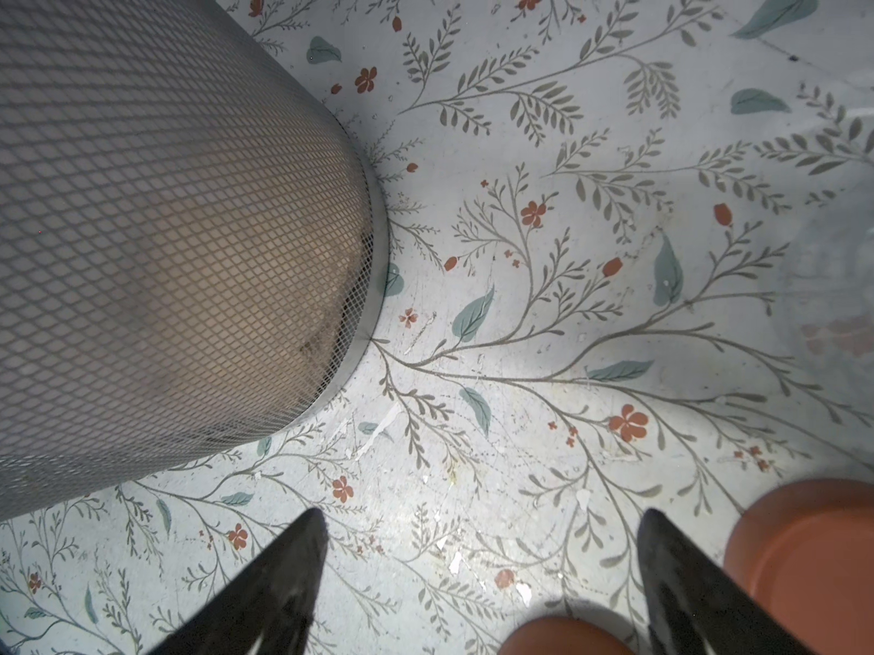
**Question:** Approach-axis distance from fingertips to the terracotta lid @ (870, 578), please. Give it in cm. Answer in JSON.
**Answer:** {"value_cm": 1.3}

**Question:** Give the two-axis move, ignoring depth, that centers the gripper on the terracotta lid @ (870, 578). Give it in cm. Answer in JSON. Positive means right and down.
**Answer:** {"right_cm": 12.9, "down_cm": 3.9}

